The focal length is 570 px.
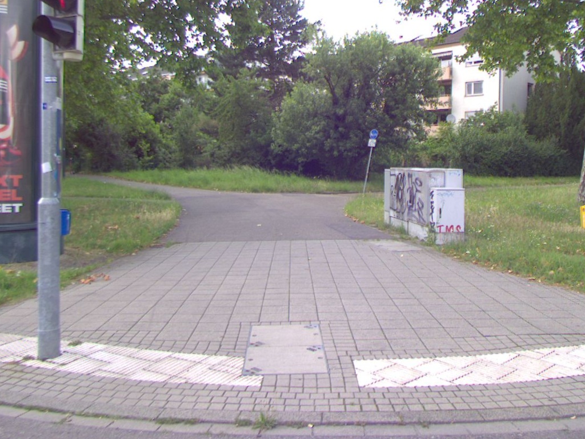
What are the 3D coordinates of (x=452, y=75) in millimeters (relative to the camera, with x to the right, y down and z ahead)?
(15559, -13378, 53356)

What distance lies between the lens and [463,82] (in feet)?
173

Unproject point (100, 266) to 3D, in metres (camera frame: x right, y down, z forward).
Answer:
(-2.94, 0.68, 8.98)

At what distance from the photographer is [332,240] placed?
11268mm

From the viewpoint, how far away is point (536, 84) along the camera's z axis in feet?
165

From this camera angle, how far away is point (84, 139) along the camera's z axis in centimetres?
4357

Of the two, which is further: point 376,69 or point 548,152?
point 548,152

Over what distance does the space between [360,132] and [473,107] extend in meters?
26.7

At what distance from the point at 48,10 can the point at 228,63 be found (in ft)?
137

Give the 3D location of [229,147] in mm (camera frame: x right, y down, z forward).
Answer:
(-4096, -4535, 37159)

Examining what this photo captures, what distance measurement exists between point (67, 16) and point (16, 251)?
5149 mm

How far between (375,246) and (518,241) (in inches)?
98.4

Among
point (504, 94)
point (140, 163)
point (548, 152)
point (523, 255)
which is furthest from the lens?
point (504, 94)

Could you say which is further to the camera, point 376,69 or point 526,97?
point 526,97

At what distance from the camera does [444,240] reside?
1075 centimetres

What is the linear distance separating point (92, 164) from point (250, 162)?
15.1m

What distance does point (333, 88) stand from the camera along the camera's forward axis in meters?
29.9

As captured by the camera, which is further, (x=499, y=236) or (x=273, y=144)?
(x=273, y=144)

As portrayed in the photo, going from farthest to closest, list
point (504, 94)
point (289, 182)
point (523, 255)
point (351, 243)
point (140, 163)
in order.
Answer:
point (504, 94)
point (140, 163)
point (289, 182)
point (351, 243)
point (523, 255)

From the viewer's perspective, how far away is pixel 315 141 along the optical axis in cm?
3037

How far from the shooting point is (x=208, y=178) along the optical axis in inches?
1097

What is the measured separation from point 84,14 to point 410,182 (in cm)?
871

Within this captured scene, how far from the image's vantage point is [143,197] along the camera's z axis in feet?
71.2
